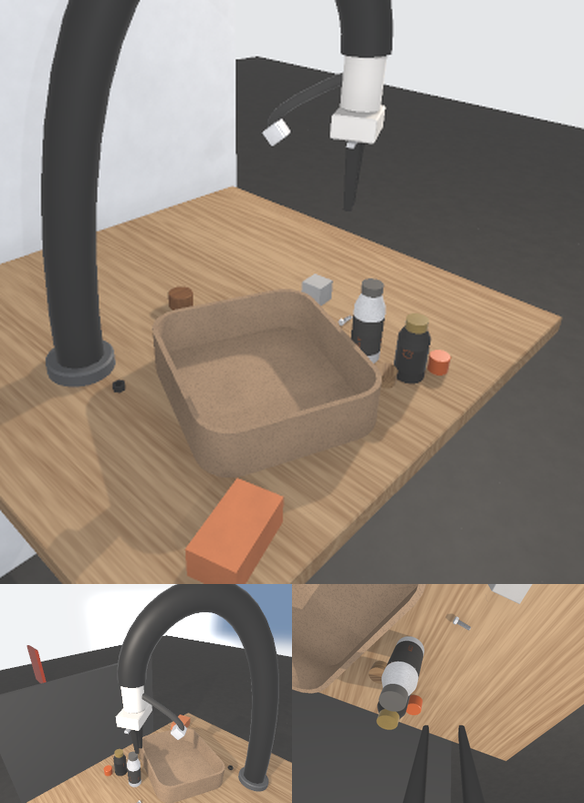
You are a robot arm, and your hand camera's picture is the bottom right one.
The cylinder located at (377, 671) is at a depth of 32.0cm.
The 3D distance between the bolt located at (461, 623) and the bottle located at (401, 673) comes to 11.2cm.
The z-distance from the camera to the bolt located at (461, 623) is 27.7cm.
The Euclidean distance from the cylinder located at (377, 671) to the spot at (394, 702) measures 11.6cm.
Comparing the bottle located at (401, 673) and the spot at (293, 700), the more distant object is the spot at (293, 700).
